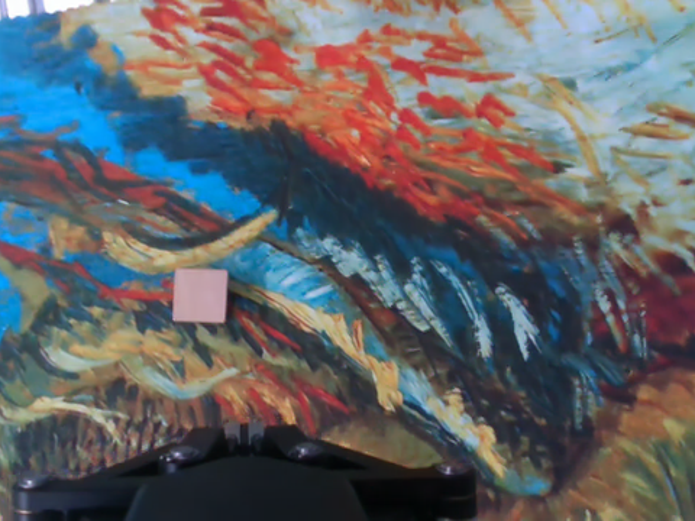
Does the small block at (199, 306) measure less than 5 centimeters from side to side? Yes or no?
Yes

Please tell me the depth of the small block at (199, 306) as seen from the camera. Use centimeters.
It's 36.4 centimeters away.

